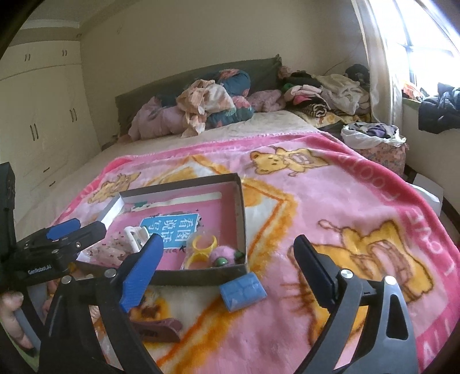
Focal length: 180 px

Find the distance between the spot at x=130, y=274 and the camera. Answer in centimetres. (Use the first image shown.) 7.0
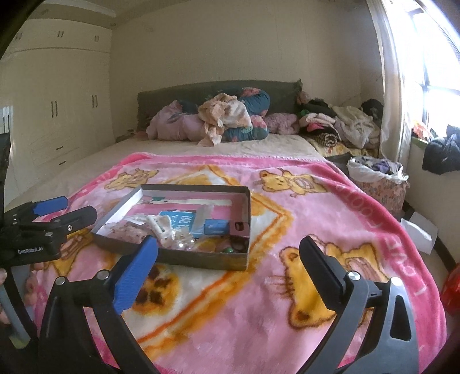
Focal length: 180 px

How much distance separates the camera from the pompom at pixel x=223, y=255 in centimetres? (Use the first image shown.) 18.8
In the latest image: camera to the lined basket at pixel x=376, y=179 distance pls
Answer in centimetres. 90.4
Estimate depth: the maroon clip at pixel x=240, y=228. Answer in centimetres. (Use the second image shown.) 27.4
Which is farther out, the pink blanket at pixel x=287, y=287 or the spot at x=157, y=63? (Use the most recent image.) spot at x=157, y=63
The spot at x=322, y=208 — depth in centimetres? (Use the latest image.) 39.0
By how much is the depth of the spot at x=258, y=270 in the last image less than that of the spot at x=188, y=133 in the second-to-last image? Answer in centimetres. 81.9
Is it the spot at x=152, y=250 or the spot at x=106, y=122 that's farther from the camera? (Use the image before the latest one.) spot at x=106, y=122
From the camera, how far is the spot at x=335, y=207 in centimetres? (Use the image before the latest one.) 26.6
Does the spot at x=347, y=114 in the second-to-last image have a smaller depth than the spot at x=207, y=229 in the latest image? No
